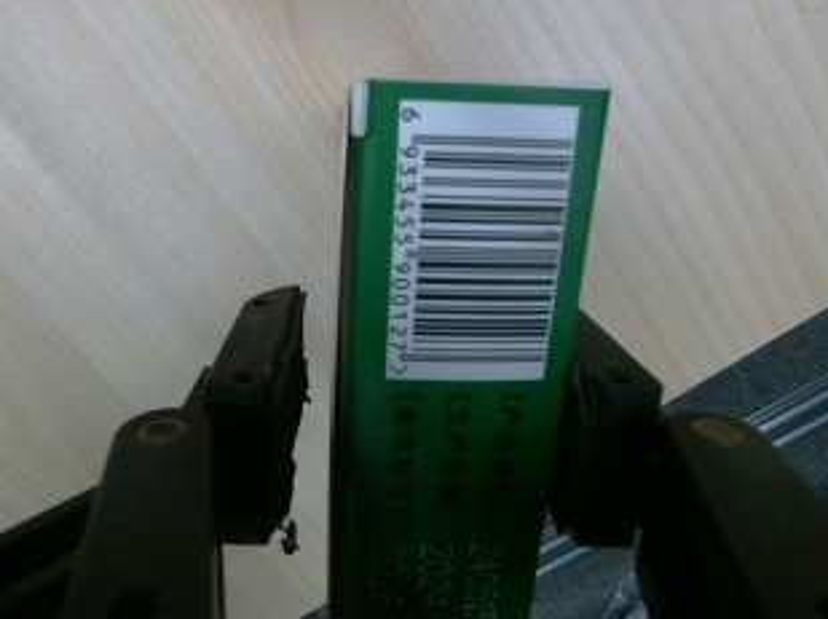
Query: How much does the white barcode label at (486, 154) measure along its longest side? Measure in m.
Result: 0.034 metres
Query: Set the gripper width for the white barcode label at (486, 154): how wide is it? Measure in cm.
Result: 2.0 centimetres
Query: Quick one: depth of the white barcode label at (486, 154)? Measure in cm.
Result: 6.7 centimetres
